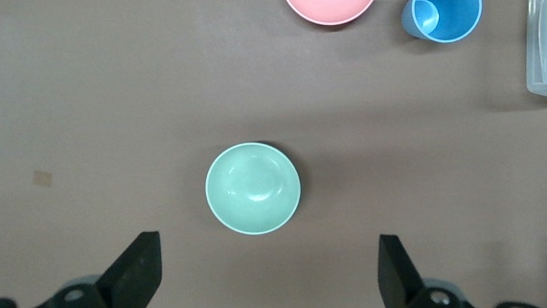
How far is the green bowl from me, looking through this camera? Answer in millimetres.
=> 576 mm
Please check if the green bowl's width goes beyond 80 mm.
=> yes
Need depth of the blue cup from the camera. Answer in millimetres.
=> 524 mm
